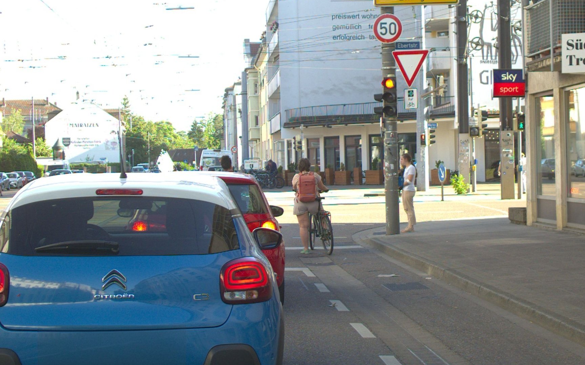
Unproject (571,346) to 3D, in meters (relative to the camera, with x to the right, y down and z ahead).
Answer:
(2.32, 1.36, 9.67)

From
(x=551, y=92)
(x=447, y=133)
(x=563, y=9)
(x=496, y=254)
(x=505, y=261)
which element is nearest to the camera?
(x=505, y=261)

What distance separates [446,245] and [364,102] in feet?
182

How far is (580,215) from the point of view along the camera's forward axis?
21.0m

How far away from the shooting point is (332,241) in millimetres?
20393

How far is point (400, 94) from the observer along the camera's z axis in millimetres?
74312

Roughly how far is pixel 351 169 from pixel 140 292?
2458 inches

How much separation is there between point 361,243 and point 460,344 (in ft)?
41.0

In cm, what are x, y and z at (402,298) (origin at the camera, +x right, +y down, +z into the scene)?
(128, 134, 1352)

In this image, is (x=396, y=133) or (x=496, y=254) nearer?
(x=496, y=254)

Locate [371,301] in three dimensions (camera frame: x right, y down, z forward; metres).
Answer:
(0.92, 1.37, 13.48)

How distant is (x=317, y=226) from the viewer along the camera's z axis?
67.0ft

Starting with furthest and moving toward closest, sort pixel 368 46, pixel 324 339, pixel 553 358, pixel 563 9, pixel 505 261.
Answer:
1. pixel 368 46
2. pixel 563 9
3. pixel 505 261
4. pixel 324 339
5. pixel 553 358

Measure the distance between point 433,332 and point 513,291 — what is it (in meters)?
2.09

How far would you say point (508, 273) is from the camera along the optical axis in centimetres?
1457

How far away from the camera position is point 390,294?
46.0 feet

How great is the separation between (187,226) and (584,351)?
4779mm

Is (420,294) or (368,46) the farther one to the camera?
(368,46)

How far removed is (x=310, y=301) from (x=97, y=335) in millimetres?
7871

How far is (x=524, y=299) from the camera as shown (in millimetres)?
11897

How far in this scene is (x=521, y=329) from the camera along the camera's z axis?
10.7 meters

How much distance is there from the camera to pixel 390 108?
7429cm

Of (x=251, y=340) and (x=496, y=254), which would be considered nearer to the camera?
(x=251, y=340)
